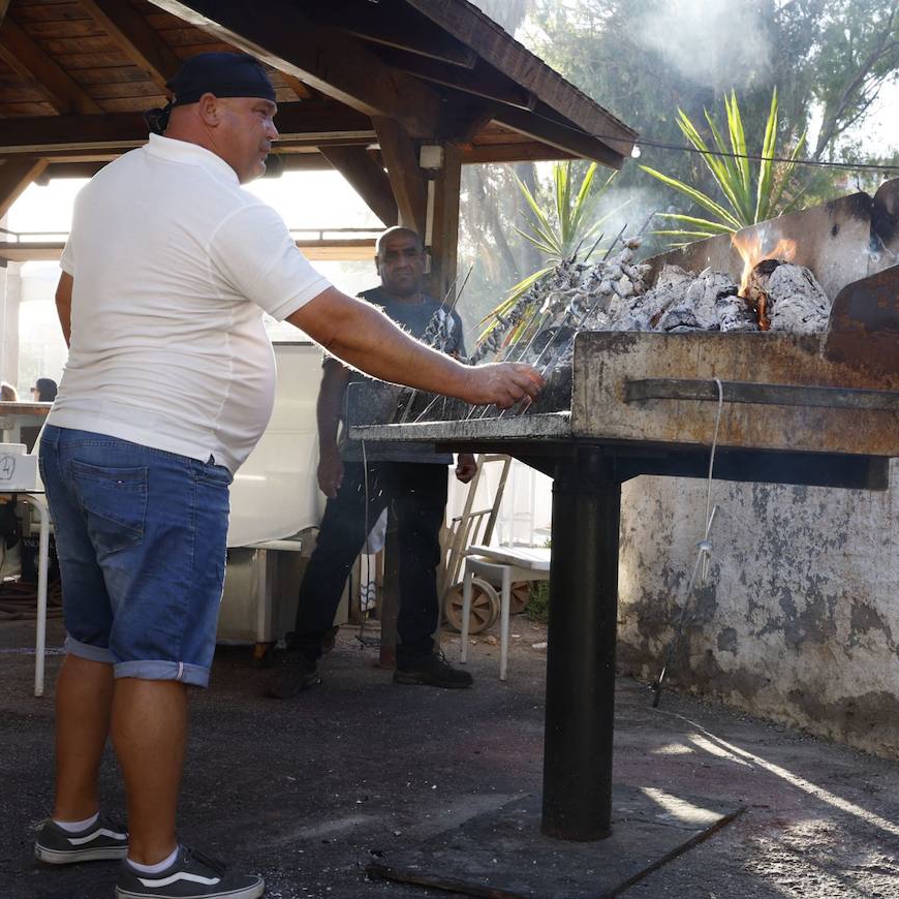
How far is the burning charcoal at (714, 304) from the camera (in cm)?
391.2
